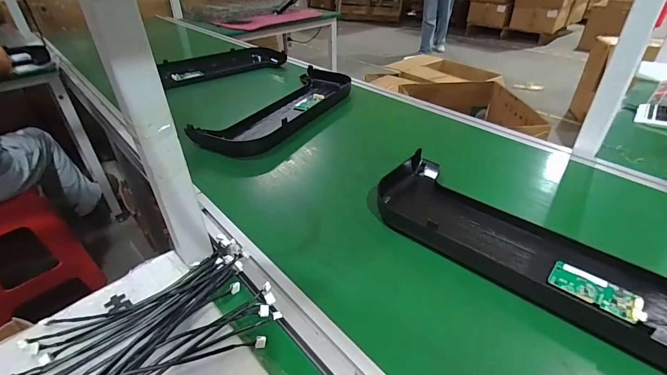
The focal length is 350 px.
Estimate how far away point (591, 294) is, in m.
0.43
